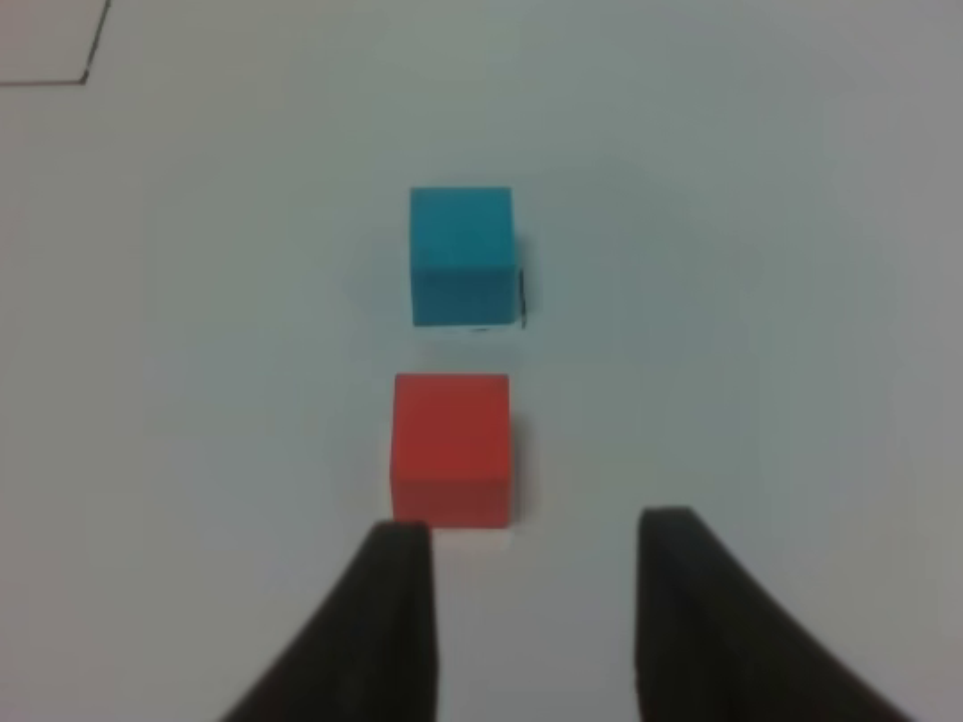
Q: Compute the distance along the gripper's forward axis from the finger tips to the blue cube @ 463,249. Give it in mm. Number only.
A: 291
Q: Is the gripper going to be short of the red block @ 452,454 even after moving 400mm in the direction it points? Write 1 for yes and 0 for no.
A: 0
